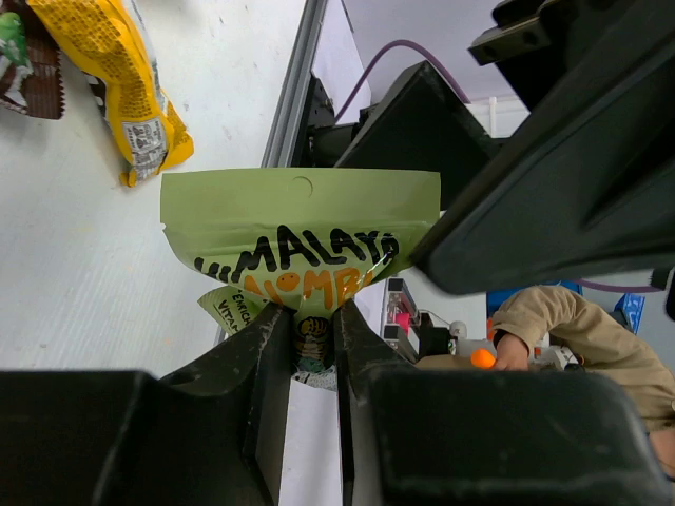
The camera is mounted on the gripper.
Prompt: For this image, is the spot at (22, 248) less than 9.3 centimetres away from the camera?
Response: No.

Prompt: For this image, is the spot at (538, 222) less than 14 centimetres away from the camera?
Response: Yes.

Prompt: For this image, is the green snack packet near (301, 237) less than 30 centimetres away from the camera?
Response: Yes.

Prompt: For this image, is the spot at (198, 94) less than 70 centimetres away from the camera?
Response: Yes.

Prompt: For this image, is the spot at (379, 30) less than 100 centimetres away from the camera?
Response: Yes.

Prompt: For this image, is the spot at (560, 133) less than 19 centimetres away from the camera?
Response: Yes.

